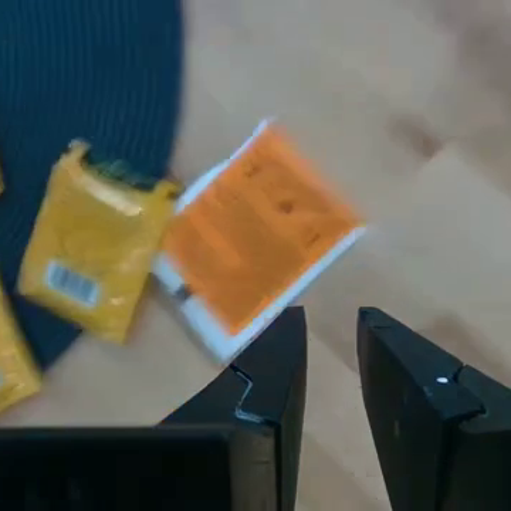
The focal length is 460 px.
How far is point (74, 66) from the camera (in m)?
0.22
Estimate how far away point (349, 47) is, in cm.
18.6
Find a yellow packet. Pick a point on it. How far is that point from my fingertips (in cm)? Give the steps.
Where the fingertips would meet: pixel (340, 330), depth ~ 10.9 cm
Yellow packet: pixel (94, 263), depth ~ 20.4 cm
Ahead = object depth - fingertip depth = 20.4 - 10.9 = 9.5 cm
Right of the fingertips ~ -10.0 cm
Down from the fingertips ~ -1.3 cm
Straight-line distance = sqrt(ahead**2 + right**2 + down**2) = sqrt(9.5**2 + (-10.0)**2 + (-1.3)**2) = 13.9 cm
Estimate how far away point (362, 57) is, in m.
0.18
